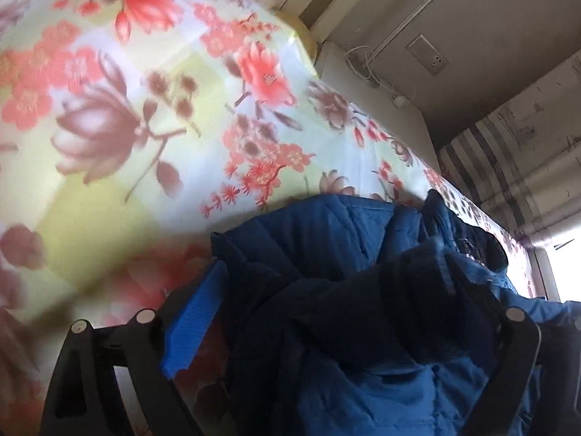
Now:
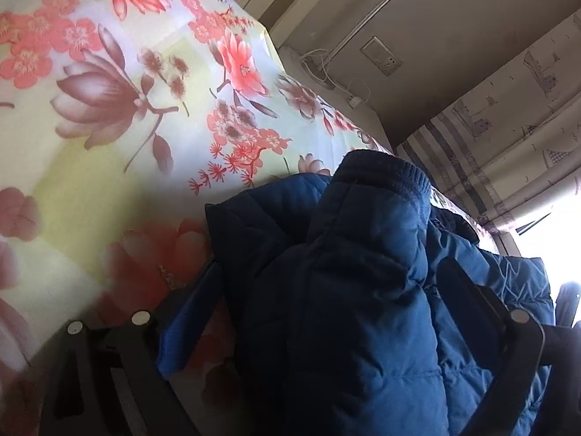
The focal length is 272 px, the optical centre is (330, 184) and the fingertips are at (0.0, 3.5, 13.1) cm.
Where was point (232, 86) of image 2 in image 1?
[254, 97]
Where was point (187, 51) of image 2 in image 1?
[197, 67]
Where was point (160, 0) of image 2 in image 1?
[170, 15]
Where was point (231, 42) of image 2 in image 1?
[252, 52]
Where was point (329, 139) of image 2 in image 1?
[358, 152]
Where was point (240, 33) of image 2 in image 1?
[263, 40]
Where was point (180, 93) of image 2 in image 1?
[187, 114]
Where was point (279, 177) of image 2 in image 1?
[296, 199]
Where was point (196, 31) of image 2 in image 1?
[209, 45]
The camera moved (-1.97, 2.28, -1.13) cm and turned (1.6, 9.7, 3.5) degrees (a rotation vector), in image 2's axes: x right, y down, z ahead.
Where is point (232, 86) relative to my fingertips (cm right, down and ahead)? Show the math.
Match in image 1: (254, 97)
Lens distortion: noticeable, but triangulation still works here
Corrected for the turn = (254, 97) rotated by (-1.6, -9.7, -3.5) degrees = (197, 106)
Shift in x = 197 - 232 = -35 px
Pixels from centre = 197 - 330 = -133 px
Depth = (focal length * move right - pixels from centre * move ahead) / shift = (272 * (-1.97) - (-133) * (-1.13)) / (-35) = (-535.84 - 150.29) / (-35) = -686.13 / (-35) = 19.6 cm
Right of the camera ~ -7.7 cm
Down from the camera ~ -7.9 cm
From the fingertips = (right, down, depth) - fingertips = (-7.7, -7.9, 19.6) - (0.0, 3.5, 13.1) = (-7.7, -11.4, 6.5) cm
If I closed now, would that point be between the fingertips? no
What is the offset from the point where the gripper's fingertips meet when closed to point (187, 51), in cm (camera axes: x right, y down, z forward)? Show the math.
Match in image 1: (197, 67)
Lens distortion: too large to triangulate
Estimated depth ~ 15.5 cm
Right of the camera ~ -10.1 cm
Down from the camera ~ -9.4 cm
From the fingertips = (right, down, depth) - fingertips = (-10.1, -9.4, 15.5) - (0.0, 3.5, 13.1) = (-10.1, -12.9, 2.4) cm
If I closed now, would that point be between the fingertips? no
